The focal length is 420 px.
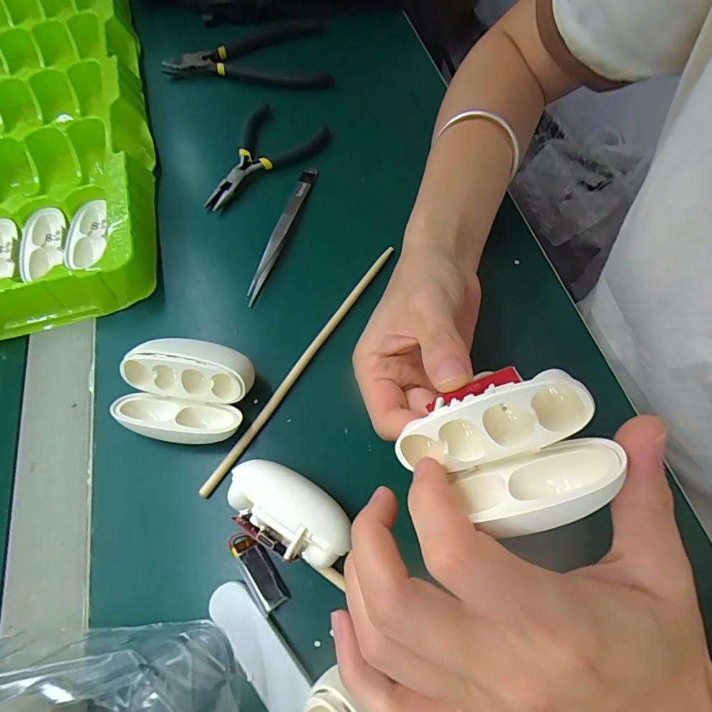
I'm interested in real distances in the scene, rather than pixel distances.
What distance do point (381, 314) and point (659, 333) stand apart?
0.494 ft

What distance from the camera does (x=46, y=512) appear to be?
0.216 metres

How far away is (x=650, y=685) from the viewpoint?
119 mm

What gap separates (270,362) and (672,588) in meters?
0.206

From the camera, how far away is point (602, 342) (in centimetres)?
27.7

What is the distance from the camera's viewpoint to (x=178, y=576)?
0.203m

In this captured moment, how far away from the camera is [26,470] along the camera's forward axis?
0.224 metres

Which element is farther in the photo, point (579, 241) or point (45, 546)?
point (579, 241)

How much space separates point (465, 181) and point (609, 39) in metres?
0.096

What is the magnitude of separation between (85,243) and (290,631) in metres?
0.262

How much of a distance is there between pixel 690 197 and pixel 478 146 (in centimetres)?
12.5

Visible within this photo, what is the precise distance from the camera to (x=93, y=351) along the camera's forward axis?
256mm

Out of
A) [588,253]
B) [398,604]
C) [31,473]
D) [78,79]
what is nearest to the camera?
[398,604]

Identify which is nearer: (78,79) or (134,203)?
(134,203)

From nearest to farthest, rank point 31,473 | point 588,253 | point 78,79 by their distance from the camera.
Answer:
point 31,473
point 78,79
point 588,253

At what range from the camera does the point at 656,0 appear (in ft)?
0.632

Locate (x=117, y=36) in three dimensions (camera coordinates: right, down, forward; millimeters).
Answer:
(-218, -291, 379)

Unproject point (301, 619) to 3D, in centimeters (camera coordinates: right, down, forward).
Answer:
(-2.6, 12.3, 19.4)

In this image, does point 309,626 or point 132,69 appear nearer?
point 309,626

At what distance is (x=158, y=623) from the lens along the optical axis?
0.192m

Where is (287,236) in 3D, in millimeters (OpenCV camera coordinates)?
(-48, -84, 289)

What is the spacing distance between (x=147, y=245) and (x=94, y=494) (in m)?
0.154

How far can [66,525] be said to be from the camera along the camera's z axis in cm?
21.3
